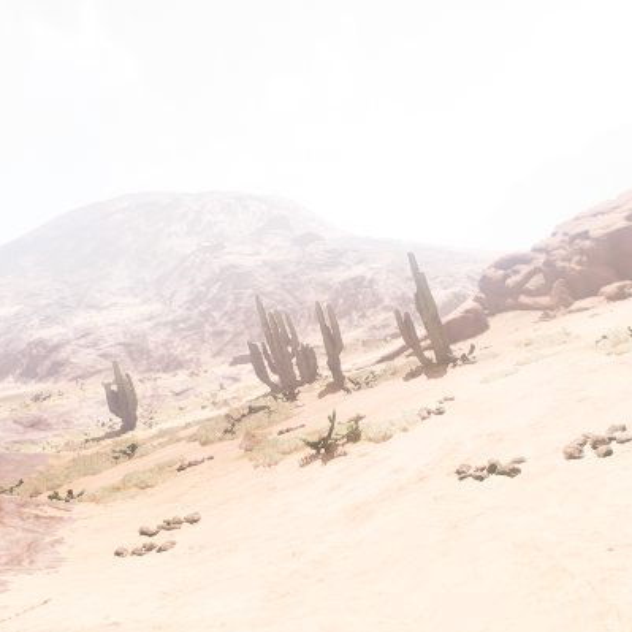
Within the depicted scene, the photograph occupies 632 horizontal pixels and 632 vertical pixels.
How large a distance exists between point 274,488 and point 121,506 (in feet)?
10.3

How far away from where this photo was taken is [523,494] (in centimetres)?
410

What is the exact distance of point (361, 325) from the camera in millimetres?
54120

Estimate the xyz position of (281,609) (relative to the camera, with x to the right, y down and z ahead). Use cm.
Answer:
(-23, 205, 347)

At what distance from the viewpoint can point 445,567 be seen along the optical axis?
11.0 ft

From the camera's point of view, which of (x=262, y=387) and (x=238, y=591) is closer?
(x=238, y=591)

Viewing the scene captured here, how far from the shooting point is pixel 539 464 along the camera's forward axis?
470 cm

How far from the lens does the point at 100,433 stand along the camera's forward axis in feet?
106

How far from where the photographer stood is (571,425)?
5647 millimetres

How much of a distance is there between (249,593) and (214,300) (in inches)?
2555

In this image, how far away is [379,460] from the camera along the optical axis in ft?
22.1

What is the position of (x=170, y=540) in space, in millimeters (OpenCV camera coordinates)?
(-1618, 2544, 5715)

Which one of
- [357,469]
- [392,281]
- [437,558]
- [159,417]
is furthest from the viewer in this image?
[392,281]

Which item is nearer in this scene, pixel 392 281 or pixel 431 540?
pixel 431 540

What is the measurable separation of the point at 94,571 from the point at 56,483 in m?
11.9

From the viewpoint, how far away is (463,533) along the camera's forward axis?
3770mm

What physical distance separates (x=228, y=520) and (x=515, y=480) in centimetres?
349

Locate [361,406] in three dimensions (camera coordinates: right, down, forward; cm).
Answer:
(120, 233, 1273)

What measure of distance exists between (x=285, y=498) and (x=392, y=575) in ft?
10.4

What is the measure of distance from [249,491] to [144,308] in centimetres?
7108

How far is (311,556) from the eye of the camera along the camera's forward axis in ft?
14.1

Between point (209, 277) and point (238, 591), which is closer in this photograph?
point (238, 591)

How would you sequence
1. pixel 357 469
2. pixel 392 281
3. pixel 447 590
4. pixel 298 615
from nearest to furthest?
pixel 447 590 → pixel 298 615 → pixel 357 469 → pixel 392 281
